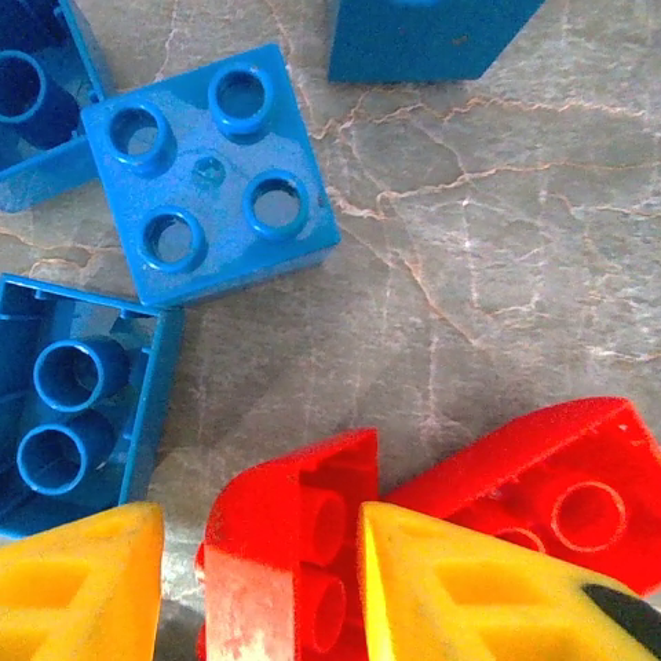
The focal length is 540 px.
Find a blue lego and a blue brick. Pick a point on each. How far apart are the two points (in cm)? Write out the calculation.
Blue lego: at (77, 375), depth ≈ 11.0 cm
Blue brick: at (386, 40), depth ≈ 9.4 cm
Gap across the image ≈ 8.5 cm
Depth gap = 11.0 - 9.4 = 1.6 cm
Distance = √(gap across the image² + depth gap²) = √(8.5² + 1.6²) = 8.6 cm
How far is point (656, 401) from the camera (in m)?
0.115
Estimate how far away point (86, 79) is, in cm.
11.1
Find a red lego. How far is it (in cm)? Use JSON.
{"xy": [573, 482], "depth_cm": 9.5}
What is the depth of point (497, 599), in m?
0.073
